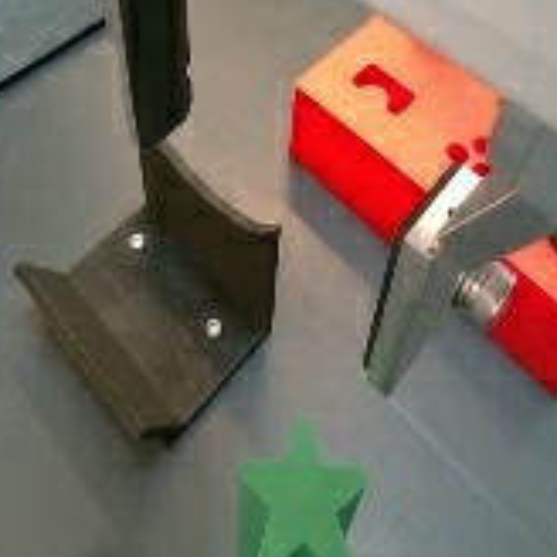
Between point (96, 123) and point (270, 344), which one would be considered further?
point (96, 123)

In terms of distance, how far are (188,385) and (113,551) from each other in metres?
0.082

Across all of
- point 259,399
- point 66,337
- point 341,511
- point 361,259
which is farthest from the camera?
point 361,259

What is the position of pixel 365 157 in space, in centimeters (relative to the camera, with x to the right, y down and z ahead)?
(5.8, -6.1, 37.0)

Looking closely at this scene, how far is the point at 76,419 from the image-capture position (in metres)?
0.305

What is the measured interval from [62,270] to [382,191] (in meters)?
0.223

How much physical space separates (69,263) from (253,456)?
166 mm

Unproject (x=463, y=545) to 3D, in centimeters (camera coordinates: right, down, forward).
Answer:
(10.1, 10.9, 28.9)

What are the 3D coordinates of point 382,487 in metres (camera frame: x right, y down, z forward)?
(0.059, 0.089, 0.300)

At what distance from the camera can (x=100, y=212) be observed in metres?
0.384

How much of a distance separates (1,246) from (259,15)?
11.39 inches

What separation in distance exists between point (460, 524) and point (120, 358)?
20.6 centimetres

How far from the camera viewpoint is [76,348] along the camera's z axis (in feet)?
0.940

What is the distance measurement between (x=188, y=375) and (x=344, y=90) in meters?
0.190

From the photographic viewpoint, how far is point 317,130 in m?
0.393

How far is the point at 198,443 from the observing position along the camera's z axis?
0.304 m

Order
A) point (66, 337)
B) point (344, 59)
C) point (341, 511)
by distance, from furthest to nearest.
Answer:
point (344, 59) → point (66, 337) → point (341, 511)

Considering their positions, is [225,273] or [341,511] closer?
[341,511]

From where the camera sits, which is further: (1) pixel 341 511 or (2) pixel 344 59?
(2) pixel 344 59

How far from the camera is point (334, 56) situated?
40.7 centimetres

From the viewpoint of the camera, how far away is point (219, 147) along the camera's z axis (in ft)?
1.394

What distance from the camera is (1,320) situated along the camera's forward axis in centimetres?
33.3

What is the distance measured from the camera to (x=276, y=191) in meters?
0.406
